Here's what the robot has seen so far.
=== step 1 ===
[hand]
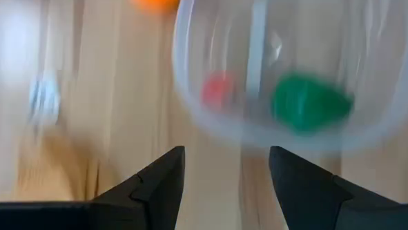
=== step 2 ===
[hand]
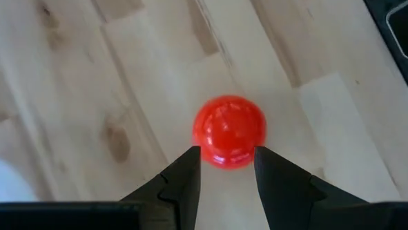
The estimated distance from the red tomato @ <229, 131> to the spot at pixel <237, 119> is 0.8 centimetres.
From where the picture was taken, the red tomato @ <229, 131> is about 13.9 centimetres away.
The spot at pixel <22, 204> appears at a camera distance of 3.6 centimetres.
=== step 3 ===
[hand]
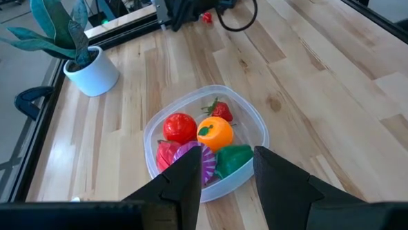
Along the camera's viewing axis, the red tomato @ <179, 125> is 33.2 centimetres out.
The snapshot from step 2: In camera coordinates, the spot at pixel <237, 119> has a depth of 13.9 centimetres.
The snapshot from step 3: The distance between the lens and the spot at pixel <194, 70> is 49.2 centimetres.
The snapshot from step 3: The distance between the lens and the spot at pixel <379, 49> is 37.7 centimetres.
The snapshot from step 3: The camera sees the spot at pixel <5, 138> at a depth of 220.0 centimetres.
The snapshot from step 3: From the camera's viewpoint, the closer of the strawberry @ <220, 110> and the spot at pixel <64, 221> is the spot at pixel <64, 221>.
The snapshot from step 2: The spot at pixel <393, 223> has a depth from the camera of 3.5 centimetres.
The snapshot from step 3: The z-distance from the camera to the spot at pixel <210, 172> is 27.7 centimetres.
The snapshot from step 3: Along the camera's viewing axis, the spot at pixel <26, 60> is 322.1 centimetres out.
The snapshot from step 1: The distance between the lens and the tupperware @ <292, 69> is 19.6 centimetres.
